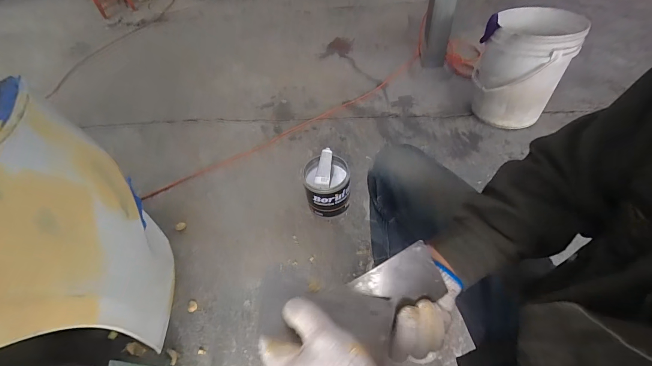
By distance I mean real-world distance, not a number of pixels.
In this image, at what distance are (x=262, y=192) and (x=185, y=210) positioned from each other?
274mm

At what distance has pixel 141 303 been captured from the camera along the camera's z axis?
1.808 feet

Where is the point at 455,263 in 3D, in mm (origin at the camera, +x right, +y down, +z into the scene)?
(156, 97, 358)

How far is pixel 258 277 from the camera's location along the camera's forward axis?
2.898ft

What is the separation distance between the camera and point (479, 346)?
452mm

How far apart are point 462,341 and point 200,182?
1.00 m

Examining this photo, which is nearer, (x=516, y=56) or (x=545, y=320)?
(x=545, y=320)

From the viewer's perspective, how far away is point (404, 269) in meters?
0.32

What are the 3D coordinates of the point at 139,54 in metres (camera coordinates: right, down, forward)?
(-1.123, -0.778, 1.796)

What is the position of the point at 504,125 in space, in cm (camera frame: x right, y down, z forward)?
(71.8, -23.2, 119.7)

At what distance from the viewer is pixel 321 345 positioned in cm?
24.7

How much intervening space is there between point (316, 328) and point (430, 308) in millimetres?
130

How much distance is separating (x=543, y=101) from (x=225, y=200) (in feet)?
4.04

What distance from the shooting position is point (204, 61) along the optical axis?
1.76 m

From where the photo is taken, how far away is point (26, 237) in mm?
363

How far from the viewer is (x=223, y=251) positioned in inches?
37.15

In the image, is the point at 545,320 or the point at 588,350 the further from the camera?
the point at 545,320

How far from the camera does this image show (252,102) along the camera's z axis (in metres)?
1.45

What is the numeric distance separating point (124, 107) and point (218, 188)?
53.31 inches

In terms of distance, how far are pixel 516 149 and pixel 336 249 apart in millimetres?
745

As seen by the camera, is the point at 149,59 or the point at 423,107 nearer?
the point at 423,107

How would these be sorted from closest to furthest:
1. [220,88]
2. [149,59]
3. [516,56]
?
[516,56] → [220,88] → [149,59]

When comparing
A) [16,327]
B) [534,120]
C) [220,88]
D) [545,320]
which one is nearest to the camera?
[545,320]
